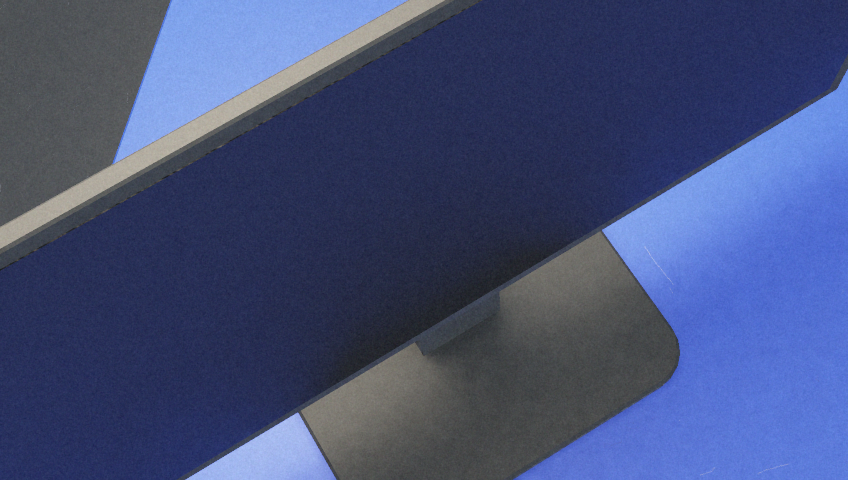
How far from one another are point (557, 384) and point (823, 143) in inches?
9.37

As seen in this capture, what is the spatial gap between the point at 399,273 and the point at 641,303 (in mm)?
232

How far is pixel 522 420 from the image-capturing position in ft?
2.327

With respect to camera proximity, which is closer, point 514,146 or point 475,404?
point 514,146

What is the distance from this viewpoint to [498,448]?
704 mm

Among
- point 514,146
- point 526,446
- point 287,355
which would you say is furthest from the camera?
point 526,446

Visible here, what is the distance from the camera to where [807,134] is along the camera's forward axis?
77.3 centimetres

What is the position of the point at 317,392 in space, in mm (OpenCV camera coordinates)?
(-57, 81, 635)

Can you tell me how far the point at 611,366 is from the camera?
717mm

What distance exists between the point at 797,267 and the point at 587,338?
0.461 feet

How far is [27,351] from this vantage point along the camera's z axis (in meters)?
0.412

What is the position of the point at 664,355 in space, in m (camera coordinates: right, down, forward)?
(0.145, 0.069, 0.717)

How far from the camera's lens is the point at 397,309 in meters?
0.592

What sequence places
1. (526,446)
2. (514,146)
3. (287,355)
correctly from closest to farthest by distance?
1. (514,146)
2. (287,355)
3. (526,446)

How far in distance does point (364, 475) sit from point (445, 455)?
0.049m

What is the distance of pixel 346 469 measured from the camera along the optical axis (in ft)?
2.316

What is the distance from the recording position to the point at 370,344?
616mm

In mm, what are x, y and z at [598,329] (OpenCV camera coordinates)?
(106, 54, 726)

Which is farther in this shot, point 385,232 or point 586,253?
point 586,253

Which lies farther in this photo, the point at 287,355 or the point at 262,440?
the point at 262,440

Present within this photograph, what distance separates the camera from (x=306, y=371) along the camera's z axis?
596 millimetres

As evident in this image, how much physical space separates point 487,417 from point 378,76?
367 millimetres

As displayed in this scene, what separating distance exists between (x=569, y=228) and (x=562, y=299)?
0.108 metres
